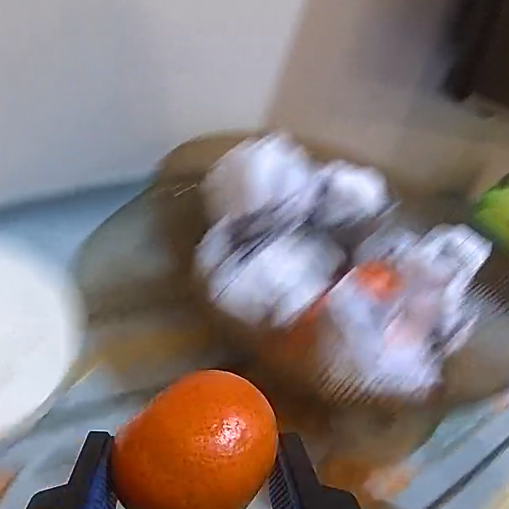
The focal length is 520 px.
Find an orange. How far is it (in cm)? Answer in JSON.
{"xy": [193, 459], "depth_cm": 9.8}
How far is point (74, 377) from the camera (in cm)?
27.3
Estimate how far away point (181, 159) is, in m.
0.332
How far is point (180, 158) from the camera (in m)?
0.334
